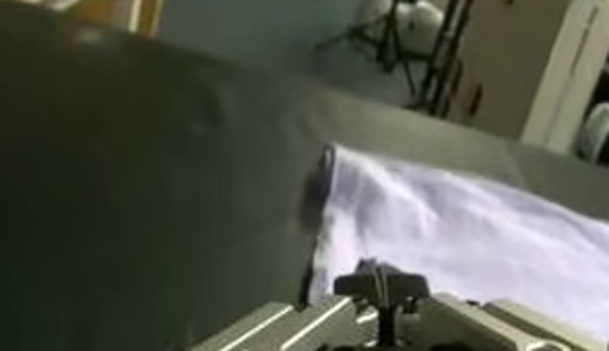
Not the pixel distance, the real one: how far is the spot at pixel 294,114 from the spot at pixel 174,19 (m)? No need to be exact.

approx. 3.0 meters

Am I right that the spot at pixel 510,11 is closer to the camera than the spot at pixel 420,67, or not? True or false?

true

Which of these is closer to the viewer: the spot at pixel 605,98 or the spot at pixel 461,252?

the spot at pixel 461,252

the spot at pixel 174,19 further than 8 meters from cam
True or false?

false

